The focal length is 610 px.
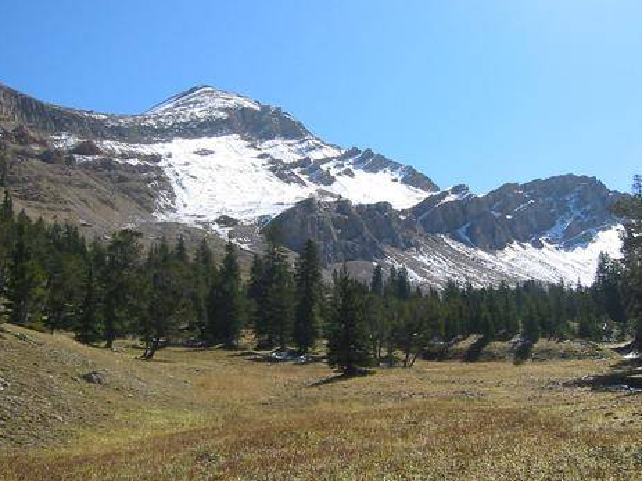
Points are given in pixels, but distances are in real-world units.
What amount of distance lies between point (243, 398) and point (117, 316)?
1484 inches

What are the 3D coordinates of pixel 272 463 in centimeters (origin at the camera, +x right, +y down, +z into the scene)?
(-152, 698, 1901)

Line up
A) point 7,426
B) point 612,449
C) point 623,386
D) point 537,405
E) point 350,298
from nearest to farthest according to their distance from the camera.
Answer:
point 612,449
point 7,426
point 537,405
point 623,386
point 350,298

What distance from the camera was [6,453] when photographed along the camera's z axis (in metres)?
22.5

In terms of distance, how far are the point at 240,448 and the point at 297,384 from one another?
37.3 meters

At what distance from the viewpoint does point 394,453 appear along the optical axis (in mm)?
19594

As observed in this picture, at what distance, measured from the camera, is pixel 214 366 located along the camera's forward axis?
71171 mm

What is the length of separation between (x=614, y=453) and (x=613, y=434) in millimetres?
3846

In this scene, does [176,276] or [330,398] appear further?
[176,276]

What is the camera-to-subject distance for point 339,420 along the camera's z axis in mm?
29567

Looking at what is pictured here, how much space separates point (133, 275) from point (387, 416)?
2181 inches

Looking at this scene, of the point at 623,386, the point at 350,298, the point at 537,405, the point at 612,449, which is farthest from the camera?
the point at 350,298

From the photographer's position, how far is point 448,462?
701 inches

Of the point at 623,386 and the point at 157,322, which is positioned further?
the point at 157,322

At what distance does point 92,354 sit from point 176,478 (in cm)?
3188

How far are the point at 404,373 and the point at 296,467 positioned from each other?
53.2 m

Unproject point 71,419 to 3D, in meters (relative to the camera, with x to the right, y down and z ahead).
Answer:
(-11.66, 8.37, 28.65)

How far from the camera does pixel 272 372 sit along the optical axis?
7109cm

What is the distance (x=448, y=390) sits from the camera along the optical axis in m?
49.0

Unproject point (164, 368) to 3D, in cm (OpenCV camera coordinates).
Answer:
(-1493, 1218, 5840)

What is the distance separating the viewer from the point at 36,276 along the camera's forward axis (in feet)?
255

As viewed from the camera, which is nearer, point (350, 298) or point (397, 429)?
point (397, 429)

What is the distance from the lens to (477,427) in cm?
2450
